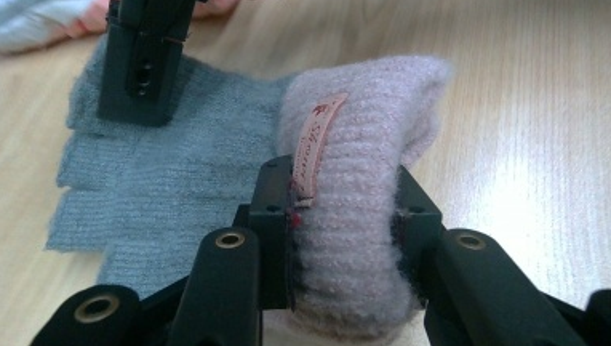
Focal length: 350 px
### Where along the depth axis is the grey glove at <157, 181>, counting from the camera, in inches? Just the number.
5.4

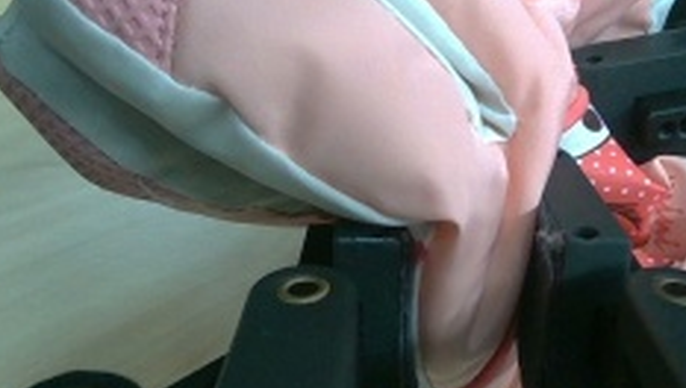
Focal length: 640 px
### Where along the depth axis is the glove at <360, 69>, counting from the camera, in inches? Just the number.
2.8

